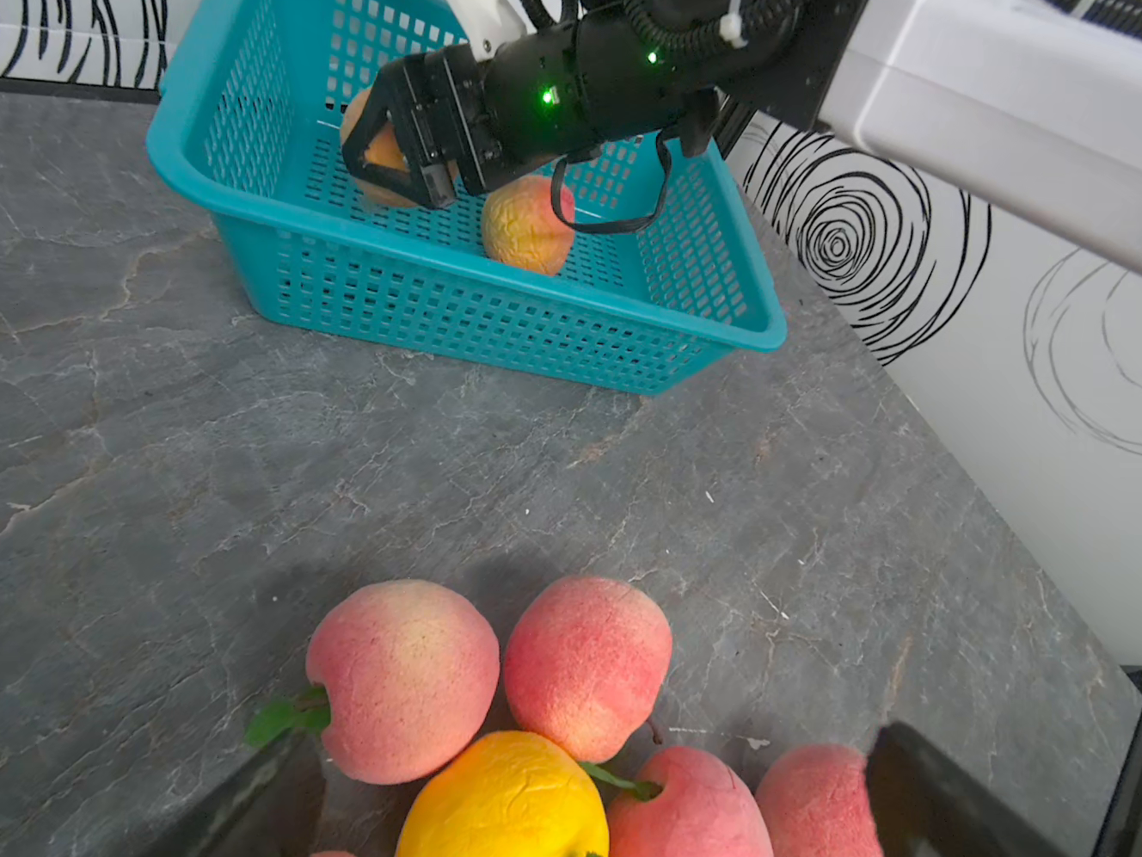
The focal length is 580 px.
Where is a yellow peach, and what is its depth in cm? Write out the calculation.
Location: (500, 831)
Edges: (401, 832), (607, 832)
Apparent size = 607 - 401 = 206 px
Real size ≈ 7.4 cm
Depth = focal length × real size / apparent size = 580 × 7.4 / 206 = 20.8 cm
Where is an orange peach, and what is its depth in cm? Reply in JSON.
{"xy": [383, 160], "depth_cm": 34.1}
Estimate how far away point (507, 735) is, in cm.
23.5
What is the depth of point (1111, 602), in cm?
57.6
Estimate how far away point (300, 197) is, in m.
0.397
